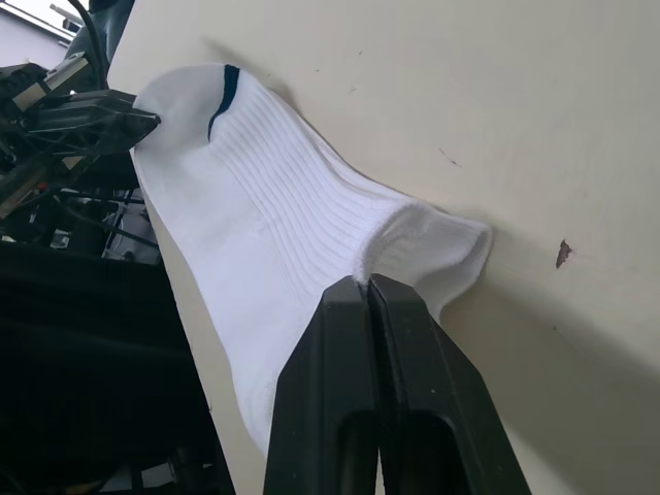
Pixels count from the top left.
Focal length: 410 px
- depth reading for the sock seen at (268,207): 179 mm.
- depth reading for the spot at pixel (365,251): 107 mm.
- depth reading for the spot at pixel (556,334): 104 mm.
- depth reading for the spot at pixel (620,156): 102 mm.
- depth reading for the spot at pixel (168,84): 211 mm.
- depth reading for the spot at pixel (336,122): 184 mm.
- the sock seen at (268,207) to the spot at pixel (444,290) dist: 93 mm.
